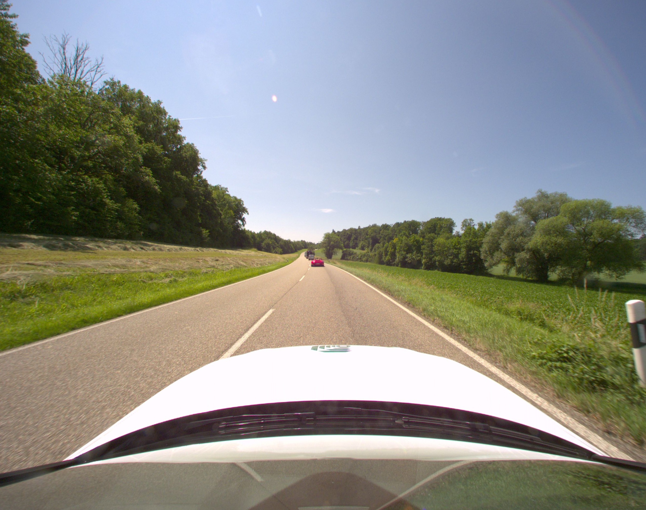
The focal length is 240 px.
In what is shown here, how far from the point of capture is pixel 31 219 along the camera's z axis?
1730cm

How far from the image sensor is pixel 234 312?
6.55 metres

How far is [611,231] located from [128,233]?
84654 millimetres

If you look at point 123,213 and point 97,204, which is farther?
point 123,213

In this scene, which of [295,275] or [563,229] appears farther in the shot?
[563,229]

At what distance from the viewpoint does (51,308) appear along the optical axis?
22.5 feet

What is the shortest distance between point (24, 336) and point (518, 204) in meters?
88.3

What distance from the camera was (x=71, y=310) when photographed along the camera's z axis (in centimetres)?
715

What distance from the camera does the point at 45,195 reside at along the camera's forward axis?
1572 cm

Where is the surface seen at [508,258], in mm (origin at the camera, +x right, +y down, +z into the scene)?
(52425, 1267, 70042)

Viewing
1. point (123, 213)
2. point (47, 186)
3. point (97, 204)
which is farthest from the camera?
point (123, 213)

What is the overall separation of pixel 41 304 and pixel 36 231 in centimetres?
1728

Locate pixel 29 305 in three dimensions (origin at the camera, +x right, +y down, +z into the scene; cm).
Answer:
(-828, 143, 671)

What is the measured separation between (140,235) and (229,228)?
51024mm

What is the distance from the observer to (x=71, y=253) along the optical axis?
11835mm

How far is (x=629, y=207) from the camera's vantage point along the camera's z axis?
50.5 metres

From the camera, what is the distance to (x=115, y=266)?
1132 centimetres

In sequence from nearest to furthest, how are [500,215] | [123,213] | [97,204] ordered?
[97,204] < [123,213] < [500,215]

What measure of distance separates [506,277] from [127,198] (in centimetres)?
9541

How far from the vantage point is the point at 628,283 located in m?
60.9

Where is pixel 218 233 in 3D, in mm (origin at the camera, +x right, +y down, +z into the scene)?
(-29481, -5418, 65172)

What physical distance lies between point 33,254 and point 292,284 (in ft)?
35.5

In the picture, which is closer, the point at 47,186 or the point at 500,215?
the point at 47,186
